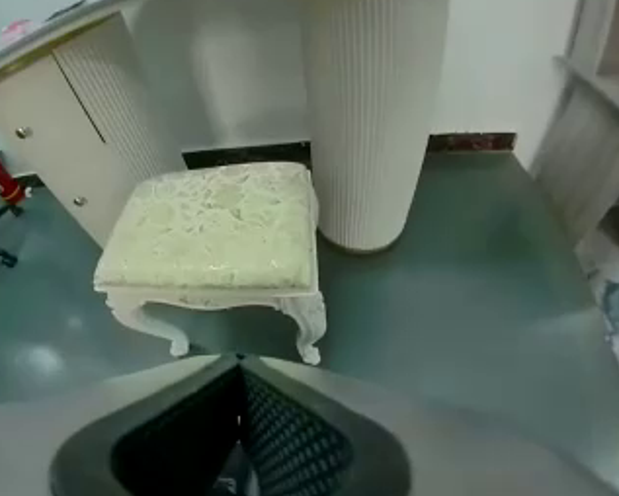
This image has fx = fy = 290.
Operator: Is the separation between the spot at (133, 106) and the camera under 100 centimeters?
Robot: yes
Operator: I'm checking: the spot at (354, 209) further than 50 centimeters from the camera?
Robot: yes
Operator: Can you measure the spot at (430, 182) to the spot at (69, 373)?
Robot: 130.8 centimeters
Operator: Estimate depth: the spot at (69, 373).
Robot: 64.6 centimeters
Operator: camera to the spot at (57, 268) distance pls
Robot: 83.9 centimeters
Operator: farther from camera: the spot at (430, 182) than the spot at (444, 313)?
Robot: yes
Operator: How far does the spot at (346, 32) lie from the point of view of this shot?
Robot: 39.3 centimeters
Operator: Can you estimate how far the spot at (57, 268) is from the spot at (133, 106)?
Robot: 75.0 centimeters
